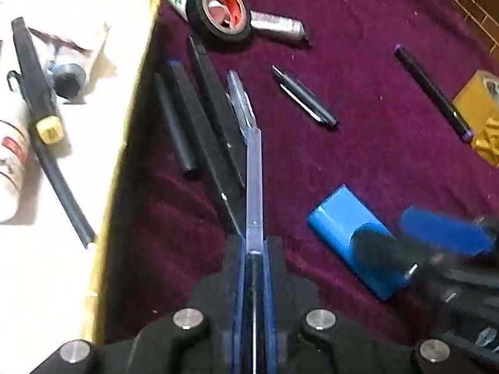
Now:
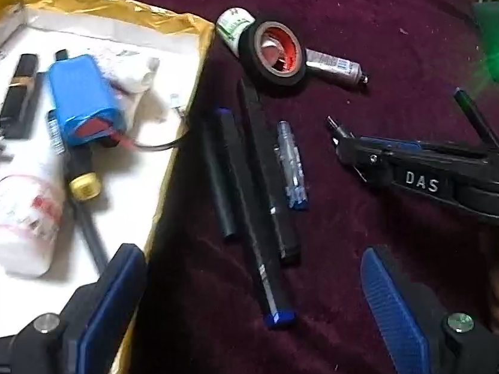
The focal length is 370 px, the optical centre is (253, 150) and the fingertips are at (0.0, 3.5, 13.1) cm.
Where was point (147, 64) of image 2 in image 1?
[100, 26]
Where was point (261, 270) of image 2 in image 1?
[223, 197]
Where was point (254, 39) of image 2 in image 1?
[201, 0]
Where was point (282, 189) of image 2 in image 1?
[236, 128]
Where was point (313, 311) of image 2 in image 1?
[277, 238]
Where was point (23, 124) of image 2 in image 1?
out of view
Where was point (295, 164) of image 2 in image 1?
[247, 108]
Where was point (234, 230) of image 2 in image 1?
[194, 164]
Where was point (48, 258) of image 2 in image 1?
[16, 200]
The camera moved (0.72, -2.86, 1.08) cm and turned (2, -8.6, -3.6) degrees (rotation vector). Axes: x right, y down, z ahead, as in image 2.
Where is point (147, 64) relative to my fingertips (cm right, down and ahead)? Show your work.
Match in image 1: (100, 26)
Lens distortion: too large to triangulate
Estimated depth ≈ 22.0 cm
Right of the camera ≈ -6.6 cm
Down from the camera ≈ -5.4 cm
Offset = (right, down, depth) − fingertips = (-6.6, -5.4, 22.0) − (0.0, 3.5, 13.1) = (-6.6, -8.9, 8.9) cm
Would the fingertips close on that exact spot? no
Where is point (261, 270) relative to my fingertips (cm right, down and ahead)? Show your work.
Match in image 1: (223, 197)
Lens distortion: too large to triangulate
Estimated depth ≈ 18.0 cm
Right of the camera ≈ 0.4 cm
Down from the camera ≈ 6.1 cm
Offset = (right, down, depth) − fingertips = (0.4, 6.1, 18.0) − (0.0, 3.5, 13.1) = (0.4, 2.6, 4.9) cm
Would the fingertips close on that exact spot? no
